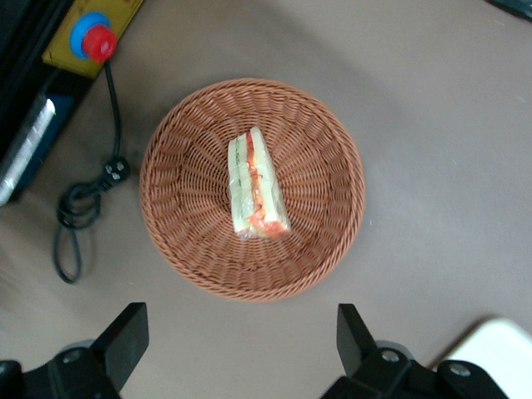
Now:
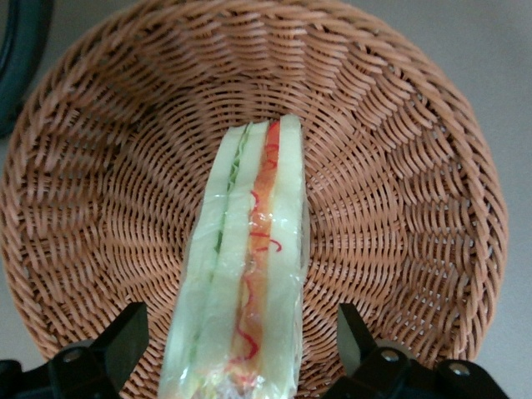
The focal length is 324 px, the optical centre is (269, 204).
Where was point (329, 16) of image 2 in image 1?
[256, 85]
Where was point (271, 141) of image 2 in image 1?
[249, 140]
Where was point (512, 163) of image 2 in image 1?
[364, 116]
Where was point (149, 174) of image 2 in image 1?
[199, 174]
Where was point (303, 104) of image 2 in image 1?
[259, 120]
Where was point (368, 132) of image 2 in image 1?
[292, 123]
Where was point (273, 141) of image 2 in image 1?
[250, 140]
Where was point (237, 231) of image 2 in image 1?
[245, 176]
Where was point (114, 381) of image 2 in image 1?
on the gripper
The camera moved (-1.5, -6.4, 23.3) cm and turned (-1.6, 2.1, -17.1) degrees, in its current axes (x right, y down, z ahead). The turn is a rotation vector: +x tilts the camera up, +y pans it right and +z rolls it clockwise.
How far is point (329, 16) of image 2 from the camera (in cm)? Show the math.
In image 1: (256, 85)
Lens distortion: small
With the camera's turn undone = (256, 85) rotated by (1.6, -2.1, 17.1) degrees = (281, 74)
Parallax in y = 74 - 16 = 58 px
Pixels from centre = 74 - 204 = -130 px
Depth = (focal length * move down - pixels from centre * move ahead) / parallax = (324 * (-6.4) - (-130) * 23.3) / 58 = (-2073.6 - (-3029)) / 58 = 955.4 / 58 = 16.5 cm
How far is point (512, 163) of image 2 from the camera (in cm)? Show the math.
In image 1: (364, 116)
Lens distortion: small
With the camera's turn undone = (364, 116) rotated by (1.6, -2.1, 17.1) degrees = (375, 137)
Parallax in x = 375 - 512 = -137 px
Pixels from centre = 375 - 269 = 106 px
Depth = (focal length * move right - pixels from centre * move ahead) / parallax = (324 * (-1.5) - 106 * 23.3) / (-137) = (-486 - 2469.8) / (-137) = -2955.8 / (-137) = 21.6 cm
